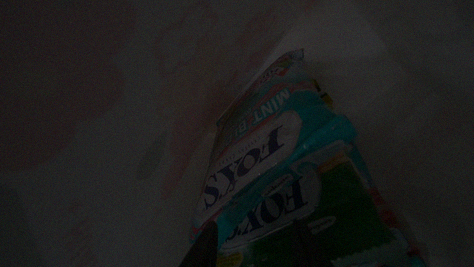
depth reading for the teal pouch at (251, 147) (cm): 13
